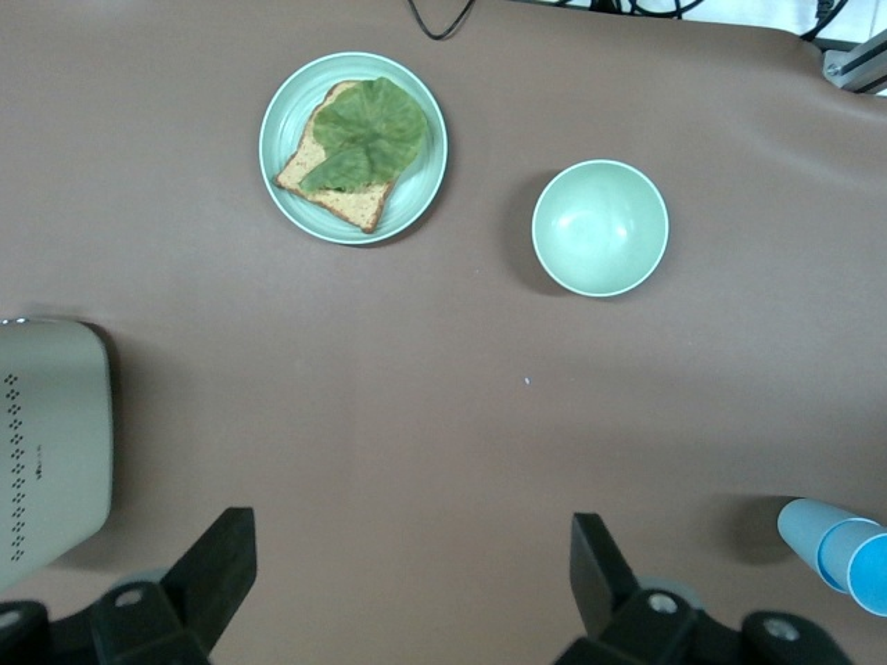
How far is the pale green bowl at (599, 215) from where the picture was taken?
From where the picture was taken, the pale green bowl at (599, 215) is about 0.572m away.
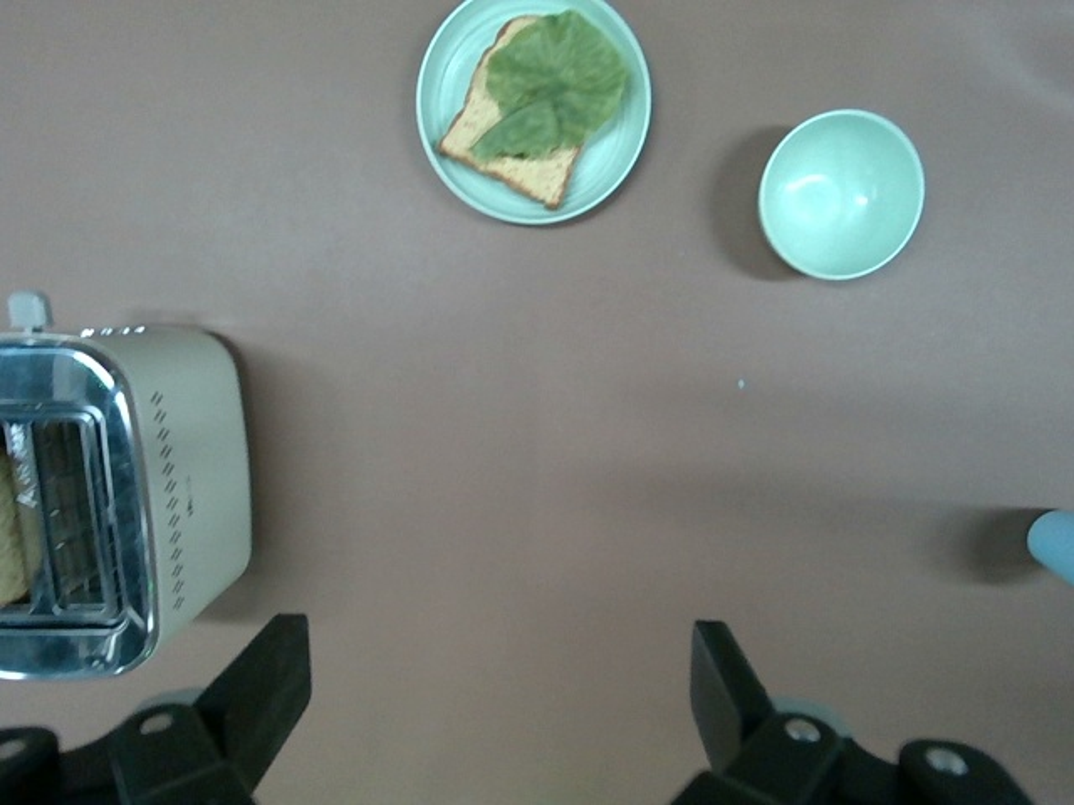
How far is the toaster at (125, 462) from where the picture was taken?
From where the picture was taken, the toaster at (125, 462) is about 0.446m away.
